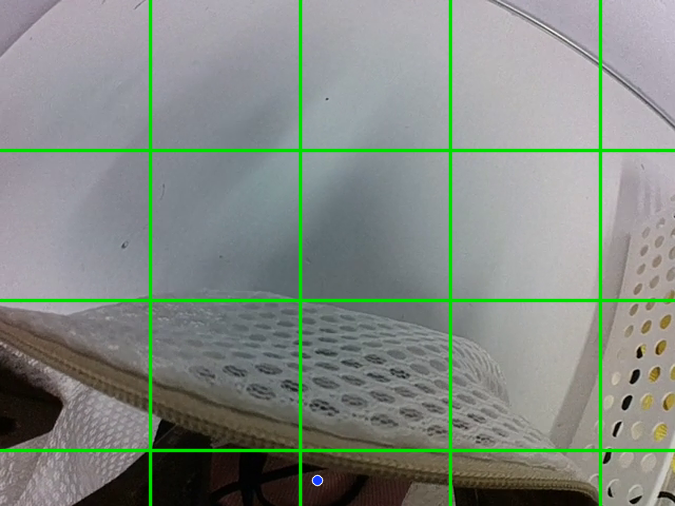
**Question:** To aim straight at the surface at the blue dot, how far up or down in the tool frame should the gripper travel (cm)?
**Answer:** Down 7.8cm

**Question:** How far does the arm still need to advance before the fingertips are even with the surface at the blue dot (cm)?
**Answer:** 2.7cm

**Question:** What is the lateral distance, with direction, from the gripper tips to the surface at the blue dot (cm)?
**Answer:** Left 0.7cm

